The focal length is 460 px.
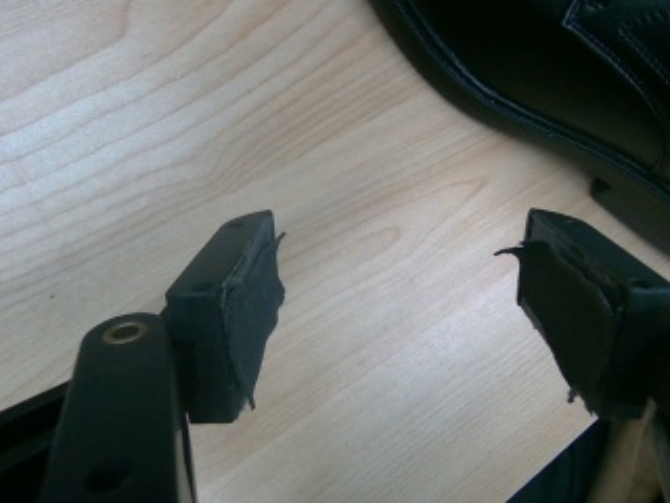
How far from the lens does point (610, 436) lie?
26.6cm

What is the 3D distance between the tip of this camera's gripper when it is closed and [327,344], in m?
0.090

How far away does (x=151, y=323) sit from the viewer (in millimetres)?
77

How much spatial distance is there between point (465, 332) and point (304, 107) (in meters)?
0.119

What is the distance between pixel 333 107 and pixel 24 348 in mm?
146

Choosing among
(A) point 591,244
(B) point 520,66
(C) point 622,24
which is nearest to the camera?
(A) point 591,244

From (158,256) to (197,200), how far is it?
0.085ft

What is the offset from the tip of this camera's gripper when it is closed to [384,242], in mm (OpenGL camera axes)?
(8, -1, -87)

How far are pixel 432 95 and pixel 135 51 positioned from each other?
124 mm

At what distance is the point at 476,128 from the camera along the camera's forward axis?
0.208 m

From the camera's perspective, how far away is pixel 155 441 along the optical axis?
5.6 centimetres

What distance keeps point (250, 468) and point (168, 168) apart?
119mm

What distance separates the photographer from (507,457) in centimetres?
19.6

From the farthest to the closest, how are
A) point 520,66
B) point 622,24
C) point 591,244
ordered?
1. point 520,66
2. point 622,24
3. point 591,244

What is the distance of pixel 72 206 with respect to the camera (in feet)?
0.563

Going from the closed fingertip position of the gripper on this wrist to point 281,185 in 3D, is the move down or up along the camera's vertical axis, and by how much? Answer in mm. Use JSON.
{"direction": "up", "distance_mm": 22}

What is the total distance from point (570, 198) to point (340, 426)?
153 millimetres

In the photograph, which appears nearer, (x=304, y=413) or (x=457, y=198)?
(x=304, y=413)

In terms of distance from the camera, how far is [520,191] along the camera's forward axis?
8.27 inches

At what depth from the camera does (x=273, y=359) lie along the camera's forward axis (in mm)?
180

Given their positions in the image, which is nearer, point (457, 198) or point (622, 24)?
point (622, 24)

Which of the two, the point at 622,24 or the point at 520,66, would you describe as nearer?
the point at 622,24

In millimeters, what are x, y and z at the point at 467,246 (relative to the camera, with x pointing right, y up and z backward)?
(60, 2, -202)

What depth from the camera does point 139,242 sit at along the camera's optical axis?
175 millimetres

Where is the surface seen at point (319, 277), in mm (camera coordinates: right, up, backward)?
(-6, -11, -187)

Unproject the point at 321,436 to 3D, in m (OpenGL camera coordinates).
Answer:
(-0.005, -0.074, -0.181)

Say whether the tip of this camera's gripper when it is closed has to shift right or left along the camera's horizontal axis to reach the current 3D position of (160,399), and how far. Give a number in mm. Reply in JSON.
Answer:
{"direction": "left", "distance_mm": 36}
